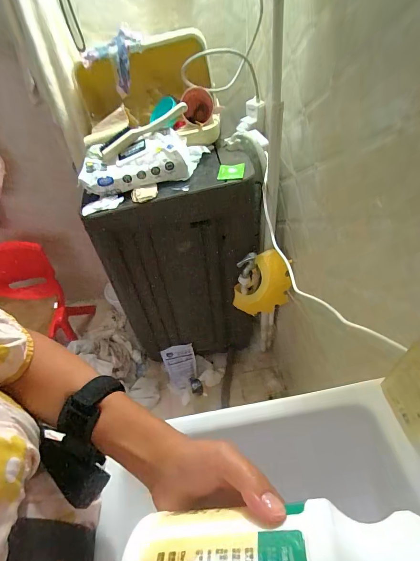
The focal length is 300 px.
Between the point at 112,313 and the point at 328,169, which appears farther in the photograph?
the point at 112,313

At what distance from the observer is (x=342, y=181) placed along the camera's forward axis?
0.588 metres

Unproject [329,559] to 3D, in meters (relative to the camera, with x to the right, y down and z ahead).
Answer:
(0.062, 0.145, 0.156)

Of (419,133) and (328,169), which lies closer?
(419,133)

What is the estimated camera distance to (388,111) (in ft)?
1.389

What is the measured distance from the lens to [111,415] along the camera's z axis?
261 millimetres

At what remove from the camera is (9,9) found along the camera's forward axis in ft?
2.407

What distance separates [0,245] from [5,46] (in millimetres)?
697

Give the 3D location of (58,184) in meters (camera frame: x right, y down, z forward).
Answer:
(-0.562, -0.358, 1.116)

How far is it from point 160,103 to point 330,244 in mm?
657

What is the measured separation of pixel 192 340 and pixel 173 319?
0.491 ft

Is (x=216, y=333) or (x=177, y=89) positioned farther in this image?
(x=216, y=333)

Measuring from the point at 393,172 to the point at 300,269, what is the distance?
0.451 meters

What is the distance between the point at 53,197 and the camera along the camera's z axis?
115.5 centimetres

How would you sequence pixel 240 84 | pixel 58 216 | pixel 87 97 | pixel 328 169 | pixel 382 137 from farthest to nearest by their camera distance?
1. pixel 58 216
2. pixel 240 84
3. pixel 87 97
4. pixel 328 169
5. pixel 382 137

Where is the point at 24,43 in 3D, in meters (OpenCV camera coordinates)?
(-0.491, -0.624, 0.792)

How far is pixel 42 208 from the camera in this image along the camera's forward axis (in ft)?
3.876

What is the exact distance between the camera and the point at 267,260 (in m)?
0.920

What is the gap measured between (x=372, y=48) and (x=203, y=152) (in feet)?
1.549

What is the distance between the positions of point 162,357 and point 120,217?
0.700m

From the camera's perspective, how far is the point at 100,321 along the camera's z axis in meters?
1.577

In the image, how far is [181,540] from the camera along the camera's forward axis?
0.180 metres

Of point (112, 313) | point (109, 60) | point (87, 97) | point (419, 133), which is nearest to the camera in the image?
point (419, 133)
